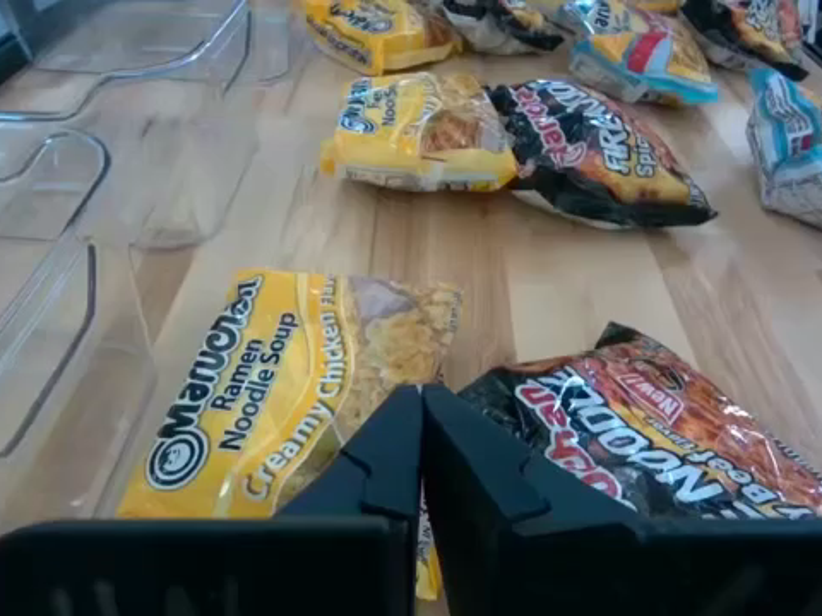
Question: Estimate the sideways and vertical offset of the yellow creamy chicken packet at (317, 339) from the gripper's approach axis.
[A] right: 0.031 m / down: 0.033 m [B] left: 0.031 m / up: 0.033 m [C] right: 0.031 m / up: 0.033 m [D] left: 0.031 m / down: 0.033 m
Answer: [D]

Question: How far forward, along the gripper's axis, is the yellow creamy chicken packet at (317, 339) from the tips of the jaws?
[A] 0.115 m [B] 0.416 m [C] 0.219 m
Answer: [A]

